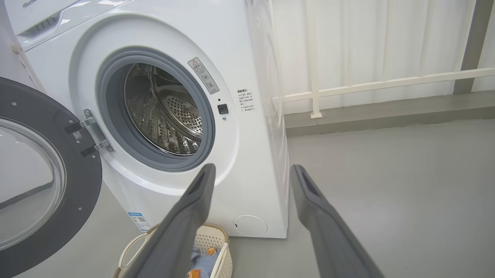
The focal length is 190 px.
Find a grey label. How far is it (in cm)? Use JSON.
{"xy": [195, 63], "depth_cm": 38.5}
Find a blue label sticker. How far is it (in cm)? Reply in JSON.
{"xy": [136, 216], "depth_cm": 68.0}
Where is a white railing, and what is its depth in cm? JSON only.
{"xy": [389, 83], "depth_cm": 102.2}
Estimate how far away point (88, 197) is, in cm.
51.0
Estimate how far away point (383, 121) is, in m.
1.056
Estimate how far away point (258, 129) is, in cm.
40.8
